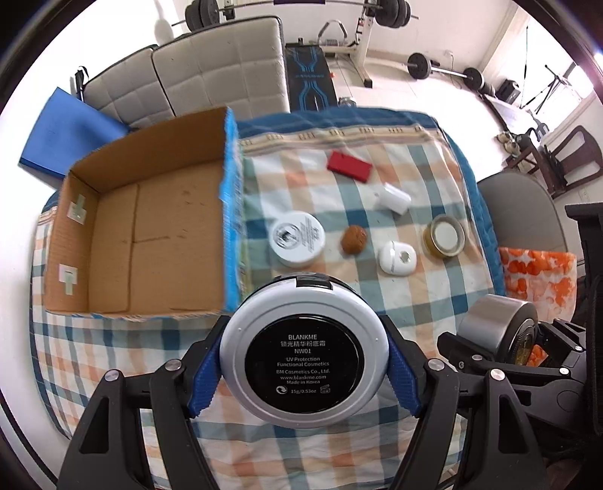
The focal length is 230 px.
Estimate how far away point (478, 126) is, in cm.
137.8
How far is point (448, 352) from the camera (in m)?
0.135
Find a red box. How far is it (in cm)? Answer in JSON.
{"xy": [349, 166], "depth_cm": 34.3}
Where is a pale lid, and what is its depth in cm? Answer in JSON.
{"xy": [446, 236], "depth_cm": 30.4}
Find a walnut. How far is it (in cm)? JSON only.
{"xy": [353, 240], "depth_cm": 29.9}
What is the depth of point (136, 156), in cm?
28.3
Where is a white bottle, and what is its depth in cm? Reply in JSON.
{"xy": [392, 197], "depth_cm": 30.9}
